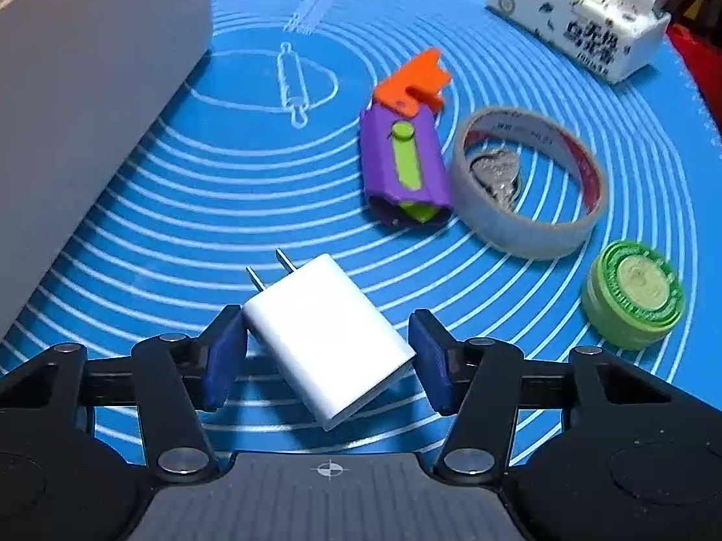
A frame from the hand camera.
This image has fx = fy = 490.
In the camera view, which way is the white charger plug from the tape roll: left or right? Left.
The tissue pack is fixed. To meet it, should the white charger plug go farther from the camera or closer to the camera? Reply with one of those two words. Farther.
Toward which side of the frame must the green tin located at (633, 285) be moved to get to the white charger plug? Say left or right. Left.
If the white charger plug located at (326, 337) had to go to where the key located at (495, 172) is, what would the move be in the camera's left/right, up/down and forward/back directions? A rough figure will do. Right: 8 cm; up: 5 cm; forward: 11 cm.
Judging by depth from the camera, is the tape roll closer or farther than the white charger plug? Farther.
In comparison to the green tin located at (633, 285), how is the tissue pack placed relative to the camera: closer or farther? Farther.
